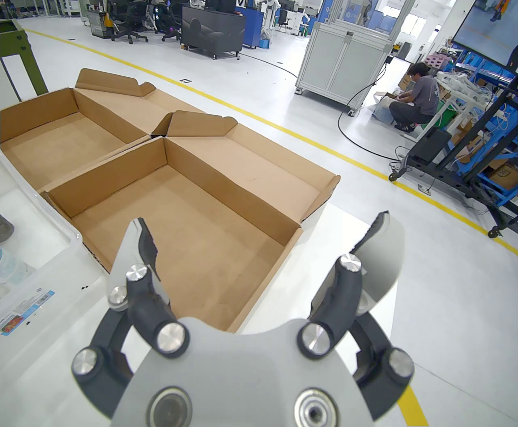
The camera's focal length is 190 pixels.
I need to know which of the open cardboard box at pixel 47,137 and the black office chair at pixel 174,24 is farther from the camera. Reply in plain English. I think the black office chair.
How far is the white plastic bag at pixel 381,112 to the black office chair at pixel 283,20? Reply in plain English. Around 5.581 m.
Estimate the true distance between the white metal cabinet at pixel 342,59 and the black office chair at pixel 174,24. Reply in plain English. That's roughly 3.336 m.
